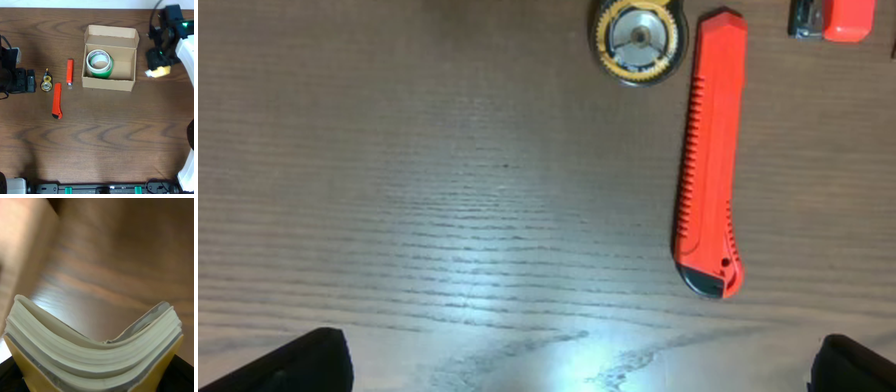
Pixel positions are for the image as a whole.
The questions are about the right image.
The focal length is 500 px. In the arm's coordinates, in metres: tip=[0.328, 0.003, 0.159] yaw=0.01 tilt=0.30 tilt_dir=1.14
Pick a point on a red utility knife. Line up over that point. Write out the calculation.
Red utility knife: pixel (711, 181)
Spot straight below the gripper: (533, 184)
Offset right in the picture ≈ 0.091 m
Offset up in the picture ≈ 0.004 m
Picture right, in the arm's axes = (cos(yaw), sin(yaw)) = (cos(0.01), sin(0.01)) = (1.000, 0.010)
Picture up, in the arm's axes = (-sin(yaw), cos(yaw)) = (-0.010, 1.000)
Move = offset right * picture right + offset up * picture up = 0.091 * (1.000, 0.010) + 0.004 * (-0.010, 1.000) = (0.091, 0.005) m
Target = tip + move = (0.328, 0.003) + (0.091, 0.005) = (0.419, 0.008) m
Distance to move = sqrt(0.091^2 + 0.005^2) = 0.091 m
Already lined up (within 0.02 m)? 0.091 >= 0.02, so no
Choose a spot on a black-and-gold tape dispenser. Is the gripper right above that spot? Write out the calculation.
Black-and-gold tape dispenser: pixel (639, 32)
Spot straight below the gripper: (533, 184)
Offset right in the picture ≈ 0.051 m
Offset up in the picture ≈ 0.076 m
Picture right, in the arm's axes = (cos(yaw), sin(yaw)) = (cos(0.01), sin(0.01)) = (1.000, 0.010)
Picture up, in the arm's axes = (-sin(yaw), cos(yaw)) = (-0.010, 1.000)
Move = offset right * picture right + offset up * picture up = 0.051 * (1.000, 0.010) + 0.076 * (-0.010, 1.000) = (0.050, 0.077) m
Target = tip + move = (0.328, 0.003) + (0.050, 0.077) = (0.378, 0.080) m
Distance to move = sqrt(0.050^2 + 0.077^2) = 0.092 m
Lined up (within 0.02 m)? 0.092 >= 0.02, so no
